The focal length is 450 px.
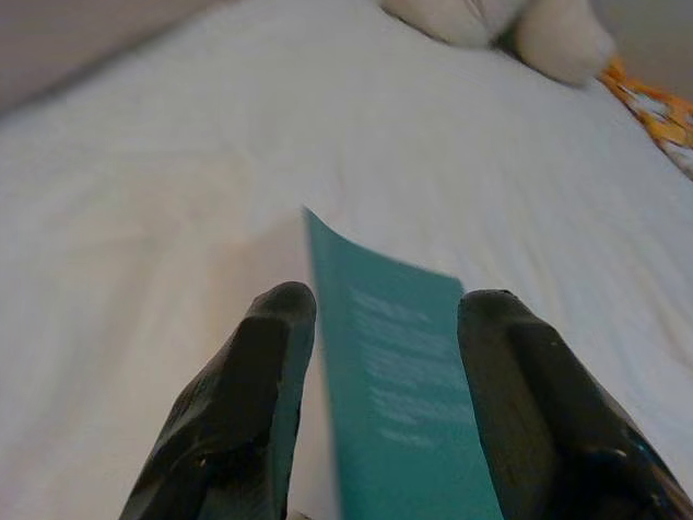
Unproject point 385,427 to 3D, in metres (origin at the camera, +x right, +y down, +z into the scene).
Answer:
(0.019, 0.084, 0.221)

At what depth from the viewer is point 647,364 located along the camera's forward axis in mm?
367

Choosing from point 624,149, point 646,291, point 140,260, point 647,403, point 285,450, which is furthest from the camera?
point 624,149

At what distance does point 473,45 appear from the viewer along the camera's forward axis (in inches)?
34.49

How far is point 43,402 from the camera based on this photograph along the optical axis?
19.4 cm

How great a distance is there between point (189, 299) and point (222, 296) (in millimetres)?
19

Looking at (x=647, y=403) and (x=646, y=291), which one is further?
(x=646, y=291)

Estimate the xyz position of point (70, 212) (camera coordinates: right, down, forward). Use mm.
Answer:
(-172, -29, 276)

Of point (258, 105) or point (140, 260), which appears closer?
point (140, 260)

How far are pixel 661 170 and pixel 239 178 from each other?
77.8 centimetres

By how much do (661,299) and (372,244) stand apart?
31.9 cm

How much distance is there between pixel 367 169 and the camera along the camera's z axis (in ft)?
1.420

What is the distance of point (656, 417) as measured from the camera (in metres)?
0.326

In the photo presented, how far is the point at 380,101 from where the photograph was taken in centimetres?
55.9

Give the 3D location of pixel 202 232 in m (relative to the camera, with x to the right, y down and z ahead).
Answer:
(-0.096, -0.018, 0.298)

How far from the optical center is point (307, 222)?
0.289m

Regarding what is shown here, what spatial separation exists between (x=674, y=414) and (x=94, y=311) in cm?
40.8

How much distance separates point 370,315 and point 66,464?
167 mm

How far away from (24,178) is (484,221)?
378 millimetres

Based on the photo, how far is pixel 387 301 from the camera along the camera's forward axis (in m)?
0.294

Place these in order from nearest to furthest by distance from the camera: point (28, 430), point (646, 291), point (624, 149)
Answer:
point (28, 430) < point (646, 291) < point (624, 149)

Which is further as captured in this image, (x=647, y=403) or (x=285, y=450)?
(x=647, y=403)

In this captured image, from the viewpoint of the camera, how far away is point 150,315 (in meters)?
0.241
